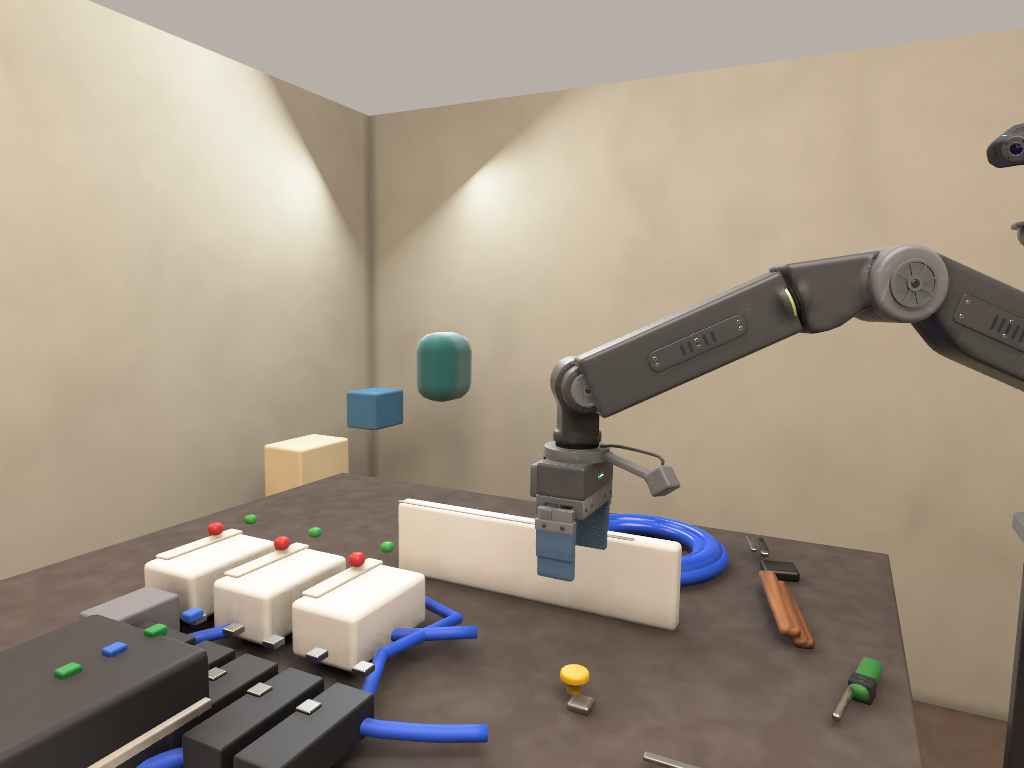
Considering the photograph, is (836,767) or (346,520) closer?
(836,767)

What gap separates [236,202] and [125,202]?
378 millimetres

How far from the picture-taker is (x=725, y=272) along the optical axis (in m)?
2.178

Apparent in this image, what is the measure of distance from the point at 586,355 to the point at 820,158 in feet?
5.672

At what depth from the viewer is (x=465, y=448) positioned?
2.663 m

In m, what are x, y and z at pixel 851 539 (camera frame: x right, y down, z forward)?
(1.035, 0.474, 2.089)

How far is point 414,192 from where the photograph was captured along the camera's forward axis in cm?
265.7

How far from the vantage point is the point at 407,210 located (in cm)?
267.9

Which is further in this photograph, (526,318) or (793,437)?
(526,318)

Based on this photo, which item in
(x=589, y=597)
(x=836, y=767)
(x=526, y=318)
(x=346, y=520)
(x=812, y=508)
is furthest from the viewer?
(x=526, y=318)

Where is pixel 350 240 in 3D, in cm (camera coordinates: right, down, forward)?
(-62.8, -55.8, 266.3)

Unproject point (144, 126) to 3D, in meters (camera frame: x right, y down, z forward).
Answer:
(-1.003, -0.703, 1.869)

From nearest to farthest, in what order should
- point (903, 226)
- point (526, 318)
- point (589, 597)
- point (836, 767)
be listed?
point (836, 767) → point (589, 597) → point (903, 226) → point (526, 318)

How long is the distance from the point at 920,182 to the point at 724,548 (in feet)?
4.502

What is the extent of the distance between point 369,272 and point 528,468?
3.364ft

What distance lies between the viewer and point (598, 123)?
7.591ft

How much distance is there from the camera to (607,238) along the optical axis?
2.337 m

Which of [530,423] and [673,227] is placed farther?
[530,423]

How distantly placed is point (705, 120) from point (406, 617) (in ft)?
6.158

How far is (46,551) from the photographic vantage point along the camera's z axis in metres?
1.705

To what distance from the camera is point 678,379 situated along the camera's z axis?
66.1 centimetres

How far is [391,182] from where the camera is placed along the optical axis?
8.857 feet

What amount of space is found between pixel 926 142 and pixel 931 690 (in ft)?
5.216
